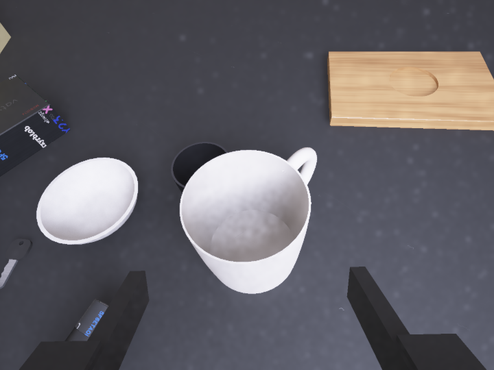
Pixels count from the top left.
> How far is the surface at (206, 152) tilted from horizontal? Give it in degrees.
87
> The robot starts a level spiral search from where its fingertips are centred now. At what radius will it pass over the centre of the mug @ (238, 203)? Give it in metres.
0.063
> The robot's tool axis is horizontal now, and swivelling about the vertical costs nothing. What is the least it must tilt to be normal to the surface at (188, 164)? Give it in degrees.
5
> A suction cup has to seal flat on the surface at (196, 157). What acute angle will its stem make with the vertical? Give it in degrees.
86
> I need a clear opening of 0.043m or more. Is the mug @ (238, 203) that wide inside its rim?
yes
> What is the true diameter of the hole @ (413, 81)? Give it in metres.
0.050
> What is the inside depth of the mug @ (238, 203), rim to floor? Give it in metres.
0.076
